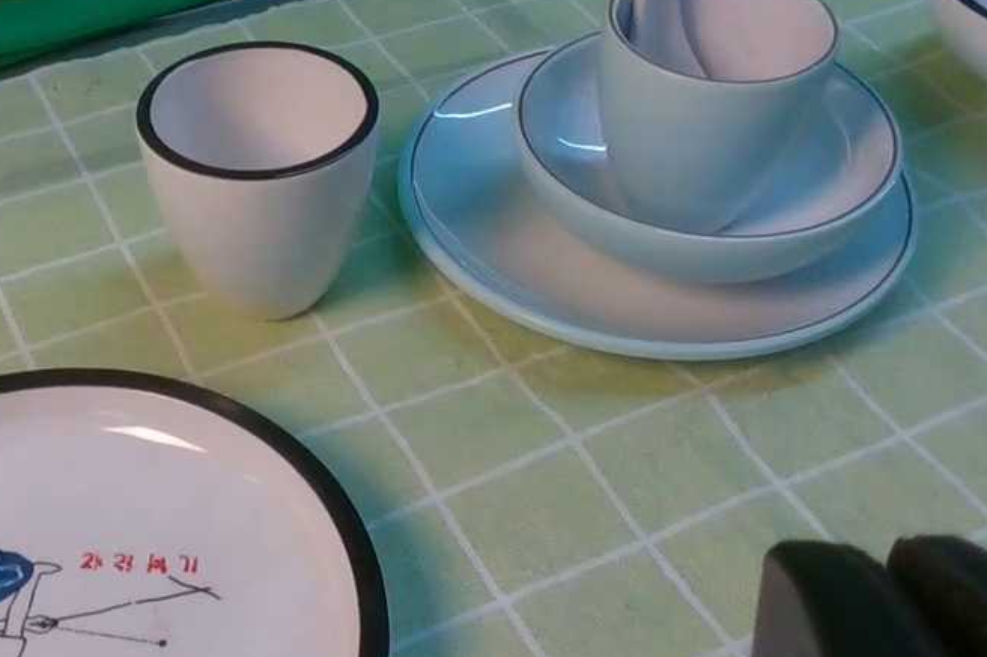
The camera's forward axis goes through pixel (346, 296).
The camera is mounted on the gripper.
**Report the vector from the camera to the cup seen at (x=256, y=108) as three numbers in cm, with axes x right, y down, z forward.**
(-2.9, -6.3, 45.3)

